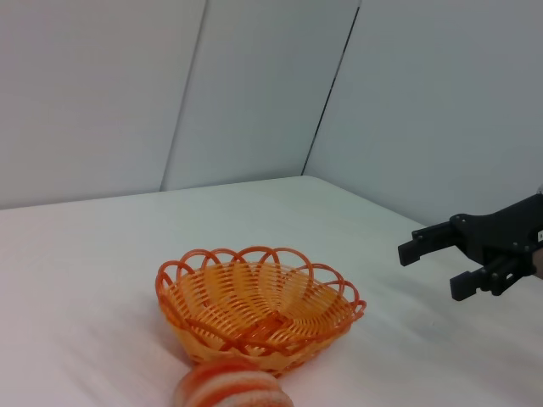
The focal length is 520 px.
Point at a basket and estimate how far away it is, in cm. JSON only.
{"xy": [259, 309], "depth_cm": 40.9}
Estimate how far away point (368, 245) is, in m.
0.67
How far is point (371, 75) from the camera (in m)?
0.87
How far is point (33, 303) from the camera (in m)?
0.34
